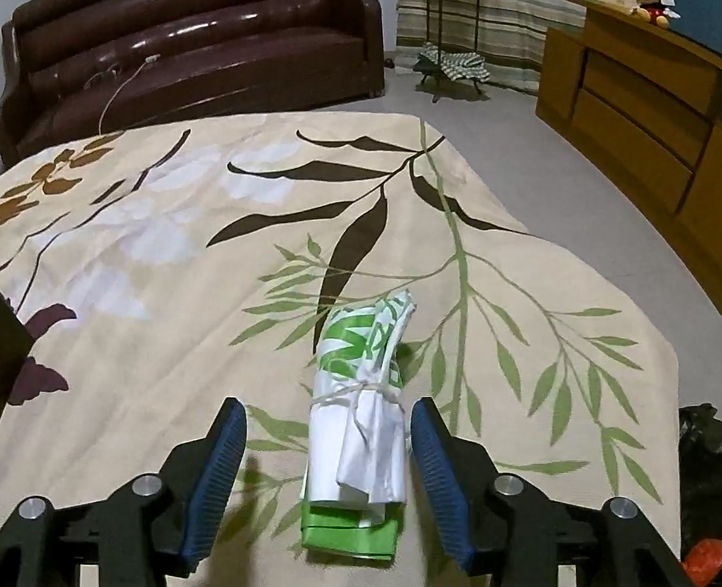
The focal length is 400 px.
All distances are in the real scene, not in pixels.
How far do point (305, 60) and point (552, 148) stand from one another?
1135 mm

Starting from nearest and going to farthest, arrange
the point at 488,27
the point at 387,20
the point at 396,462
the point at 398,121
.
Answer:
the point at 396,462, the point at 398,121, the point at 488,27, the point at 387,20

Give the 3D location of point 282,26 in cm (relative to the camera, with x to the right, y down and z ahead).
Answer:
(-38.1, -140.6, 175.9)

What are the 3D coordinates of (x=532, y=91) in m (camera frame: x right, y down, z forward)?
(0.988, -1.144, 1.948)

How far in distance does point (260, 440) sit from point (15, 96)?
2.082 m

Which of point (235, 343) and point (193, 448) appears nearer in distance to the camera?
point (193, 448)

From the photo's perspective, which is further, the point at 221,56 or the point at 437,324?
the point at 221,56

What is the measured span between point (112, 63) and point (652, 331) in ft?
7.268

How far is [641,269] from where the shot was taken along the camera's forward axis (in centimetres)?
102.5

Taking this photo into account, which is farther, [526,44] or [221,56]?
[526,44]

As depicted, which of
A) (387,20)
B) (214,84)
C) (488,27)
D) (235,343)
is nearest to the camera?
(235,343)

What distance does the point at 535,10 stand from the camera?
1.600 metres

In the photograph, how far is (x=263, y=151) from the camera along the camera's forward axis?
0.301 meters

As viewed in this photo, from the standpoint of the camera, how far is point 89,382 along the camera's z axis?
14.2 centimetres

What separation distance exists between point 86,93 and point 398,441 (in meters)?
2.051

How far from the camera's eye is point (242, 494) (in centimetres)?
11.6

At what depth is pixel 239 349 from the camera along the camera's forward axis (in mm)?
156

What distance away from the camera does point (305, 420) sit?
0.136 meters

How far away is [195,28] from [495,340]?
215.2 centimetres

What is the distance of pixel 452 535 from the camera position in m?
0.071

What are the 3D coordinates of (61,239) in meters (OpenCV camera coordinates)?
(-0.191, -0.037, 0.207)

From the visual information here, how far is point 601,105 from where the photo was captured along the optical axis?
1.268 m

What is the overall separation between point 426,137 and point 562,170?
1.334 m
